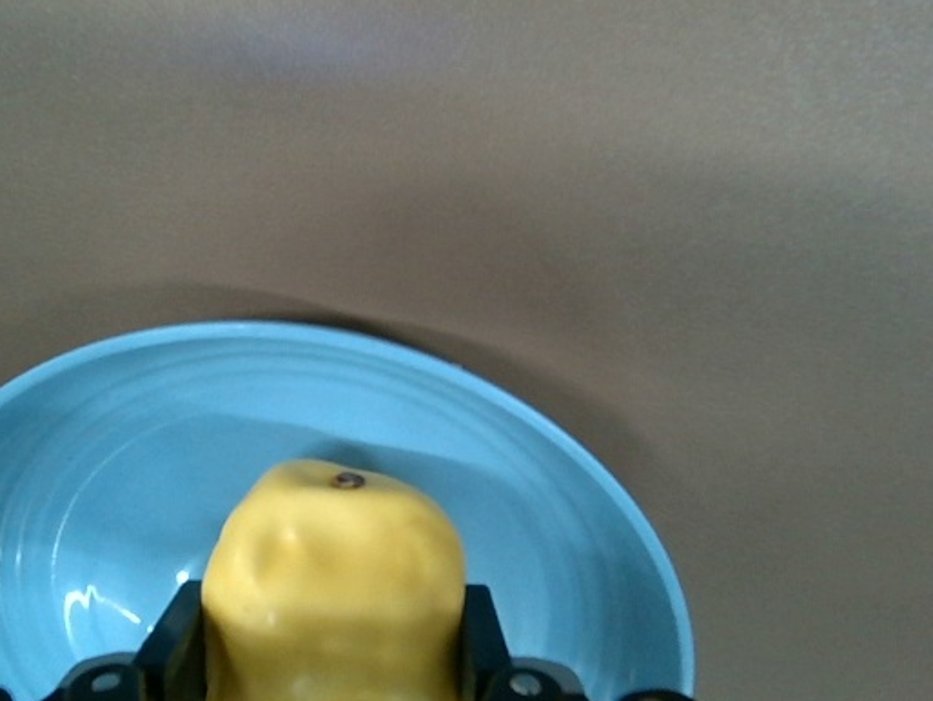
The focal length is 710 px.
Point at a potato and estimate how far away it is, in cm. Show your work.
Location: (333, 627)
Endpoints: (207, 635), (459, 624)
Size in pixels = sqrt((459 - 207)^2 + (635 - 624)^2) = 252 px
Real size ≈ 5.0 cm
Depth = focal length * real size / size in pixels = 710 * 5.0 / 252 = 14.1 cm
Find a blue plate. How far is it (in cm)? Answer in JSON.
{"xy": [39, 489], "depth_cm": 17.7}
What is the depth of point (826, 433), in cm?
16.4
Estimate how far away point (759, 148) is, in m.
0.141
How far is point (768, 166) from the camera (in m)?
0.142
